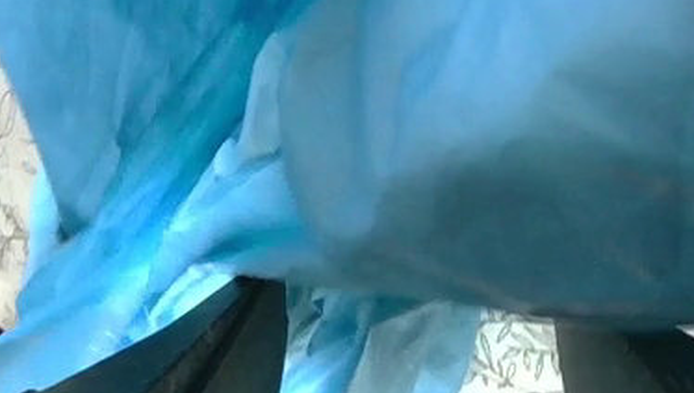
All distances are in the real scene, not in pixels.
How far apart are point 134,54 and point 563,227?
0.215 feet

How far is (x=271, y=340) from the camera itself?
138 mm

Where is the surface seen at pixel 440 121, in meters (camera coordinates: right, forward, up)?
(0.012, 0.100, 0.009)

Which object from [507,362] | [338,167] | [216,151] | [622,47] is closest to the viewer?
[622,47]

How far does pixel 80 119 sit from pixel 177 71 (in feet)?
0.052

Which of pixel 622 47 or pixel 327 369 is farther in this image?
pixel 327 369

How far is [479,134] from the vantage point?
9.7cm

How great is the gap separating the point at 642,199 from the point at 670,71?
0.017 meters

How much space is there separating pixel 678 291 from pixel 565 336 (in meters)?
0.042

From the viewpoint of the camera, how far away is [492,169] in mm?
99

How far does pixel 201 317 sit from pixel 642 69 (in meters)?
0.067

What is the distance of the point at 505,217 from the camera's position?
0.102 meters

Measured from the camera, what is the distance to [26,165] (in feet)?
0.971

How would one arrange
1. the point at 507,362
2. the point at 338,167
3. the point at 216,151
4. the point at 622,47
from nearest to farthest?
1. the point at 622,47
2. the point at 338,167
3. the point at 216,151
4. the point at 507,362

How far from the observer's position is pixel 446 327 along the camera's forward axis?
0.511 feet

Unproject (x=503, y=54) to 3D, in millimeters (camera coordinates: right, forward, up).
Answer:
(19, 94, 17)

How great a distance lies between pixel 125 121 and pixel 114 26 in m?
0.016

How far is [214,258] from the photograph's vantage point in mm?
136

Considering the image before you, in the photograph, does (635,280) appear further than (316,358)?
No

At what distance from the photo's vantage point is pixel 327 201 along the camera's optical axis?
4.45 inches

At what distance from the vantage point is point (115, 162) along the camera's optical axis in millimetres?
130

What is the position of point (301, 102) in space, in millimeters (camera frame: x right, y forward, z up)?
(-6, 114, 13)
